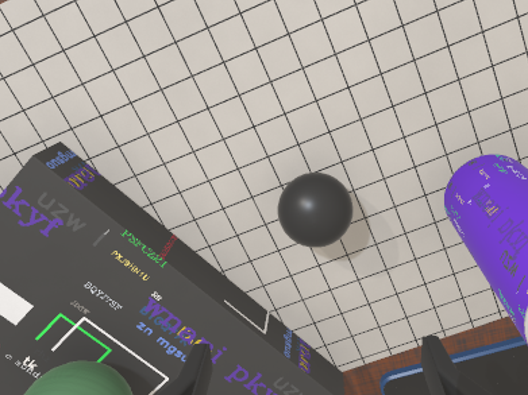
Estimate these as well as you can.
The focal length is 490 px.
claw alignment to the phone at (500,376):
127 millimeters right, 126 millimeters down
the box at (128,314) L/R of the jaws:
left
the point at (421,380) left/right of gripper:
right
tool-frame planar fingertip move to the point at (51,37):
141 millimeters left, 96 millimeters up
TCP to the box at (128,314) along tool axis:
114 millimeters
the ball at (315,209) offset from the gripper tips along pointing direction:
101 millimeters
